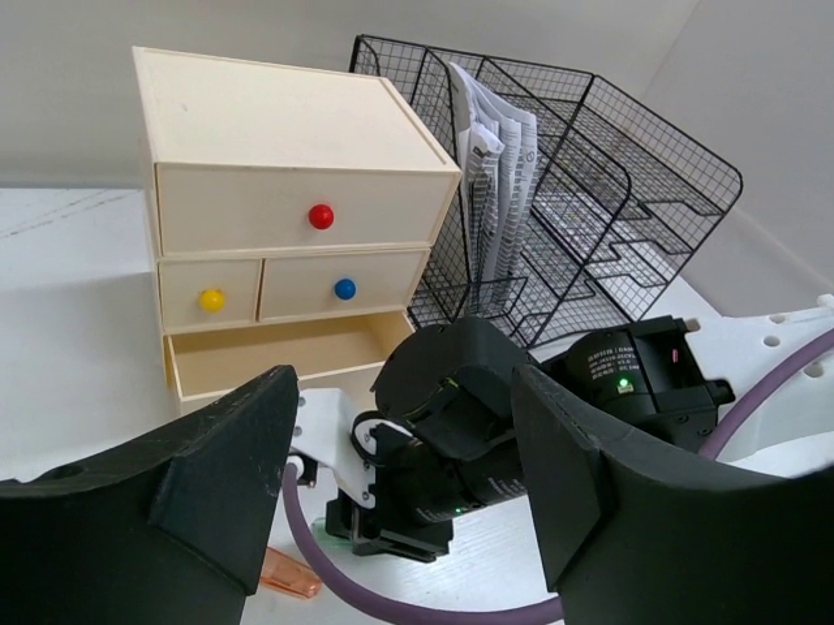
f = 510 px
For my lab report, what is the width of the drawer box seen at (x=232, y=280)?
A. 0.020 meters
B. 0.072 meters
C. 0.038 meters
B

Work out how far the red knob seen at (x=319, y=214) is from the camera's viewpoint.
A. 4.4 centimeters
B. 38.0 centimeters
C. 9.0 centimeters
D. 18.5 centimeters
B

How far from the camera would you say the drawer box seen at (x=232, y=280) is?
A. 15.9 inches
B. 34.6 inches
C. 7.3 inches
A

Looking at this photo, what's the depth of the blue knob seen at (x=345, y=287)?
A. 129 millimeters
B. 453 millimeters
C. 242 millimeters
B

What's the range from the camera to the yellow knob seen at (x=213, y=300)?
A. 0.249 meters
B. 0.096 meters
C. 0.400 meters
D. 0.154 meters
C

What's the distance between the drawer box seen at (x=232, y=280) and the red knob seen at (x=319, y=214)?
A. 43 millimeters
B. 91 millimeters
B

